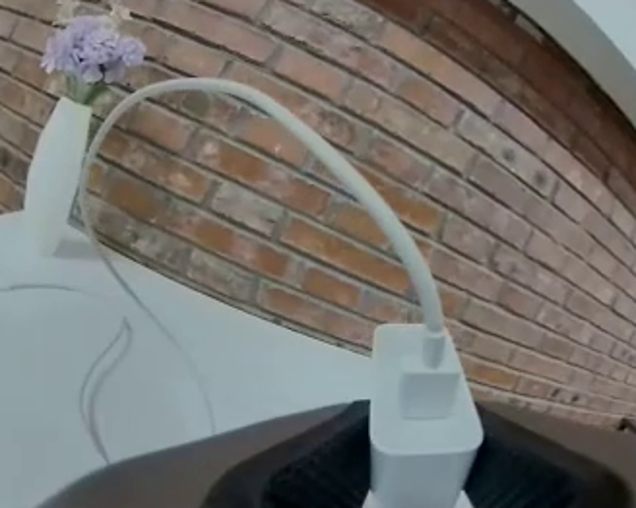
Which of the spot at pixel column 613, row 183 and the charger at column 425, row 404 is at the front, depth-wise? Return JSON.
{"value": "charger at column 425, row 404"}
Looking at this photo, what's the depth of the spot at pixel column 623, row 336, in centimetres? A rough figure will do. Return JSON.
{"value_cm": 52}
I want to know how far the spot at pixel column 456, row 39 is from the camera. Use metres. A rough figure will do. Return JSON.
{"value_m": 0.40}
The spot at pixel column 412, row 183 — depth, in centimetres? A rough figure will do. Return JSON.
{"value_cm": 46}
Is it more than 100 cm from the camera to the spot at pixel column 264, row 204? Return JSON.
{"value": false}
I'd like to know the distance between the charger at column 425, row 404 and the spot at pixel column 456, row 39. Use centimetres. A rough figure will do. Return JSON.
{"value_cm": 56}
